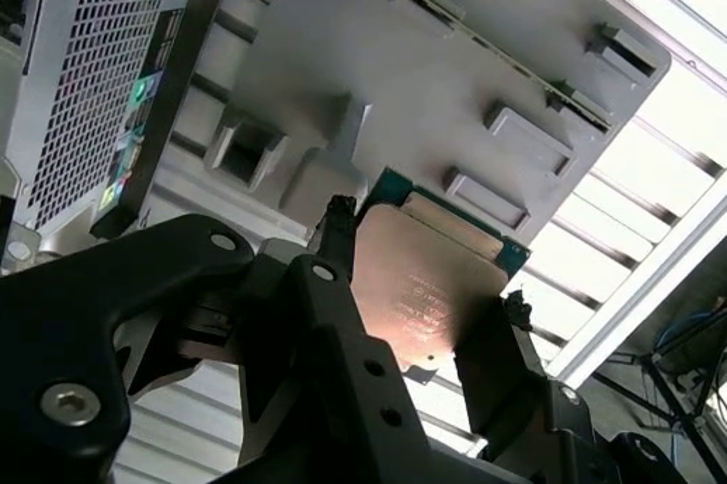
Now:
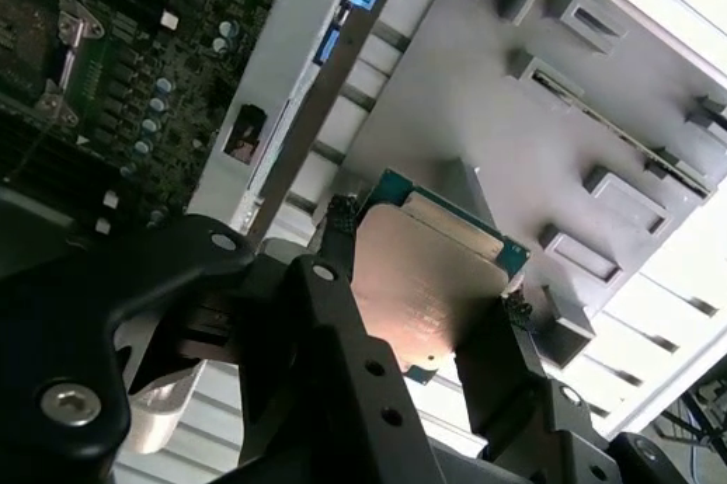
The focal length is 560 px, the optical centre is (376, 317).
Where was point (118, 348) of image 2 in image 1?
on the gripper
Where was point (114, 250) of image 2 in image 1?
on the gripper
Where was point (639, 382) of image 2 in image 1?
[563, 342]
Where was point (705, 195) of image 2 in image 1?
[606, 130]
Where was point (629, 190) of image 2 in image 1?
[529, 127]
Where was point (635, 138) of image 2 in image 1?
[529, 68]
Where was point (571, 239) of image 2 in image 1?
[474, 181]
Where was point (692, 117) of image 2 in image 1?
[592, 47]
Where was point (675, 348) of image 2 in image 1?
[599, 306]
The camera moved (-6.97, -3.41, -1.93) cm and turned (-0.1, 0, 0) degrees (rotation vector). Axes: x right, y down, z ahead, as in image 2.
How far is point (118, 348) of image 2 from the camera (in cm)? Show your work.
Same point in image 1: it moves with the camera, so can't triangulate
Depth by eye ≈ 8.3 cm
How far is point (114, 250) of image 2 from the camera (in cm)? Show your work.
Same point in image 1: it moves with the camera, so can't triangulate
Depth by eye ≈ 9.0 cm
